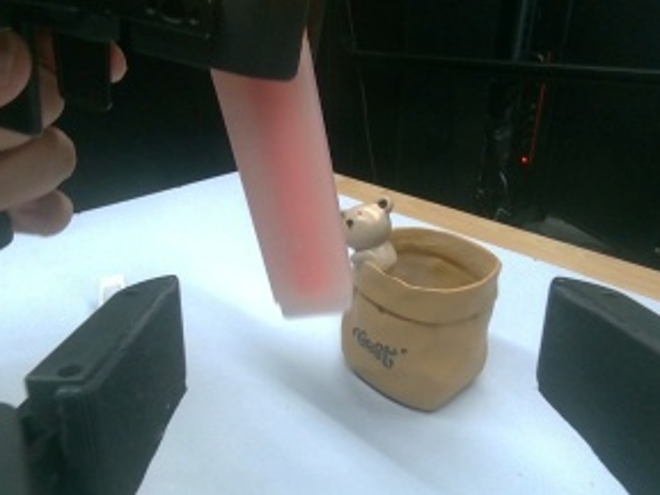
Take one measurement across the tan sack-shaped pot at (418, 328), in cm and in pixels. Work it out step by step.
True size ≈ 10.2 cm
Edges: (398, 402), (440, 231)
Size in the image = √((440 - 398)² + (402 - 231)²) = 176 px
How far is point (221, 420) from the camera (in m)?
0.267
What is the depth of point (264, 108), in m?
0.132
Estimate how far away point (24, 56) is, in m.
0.117
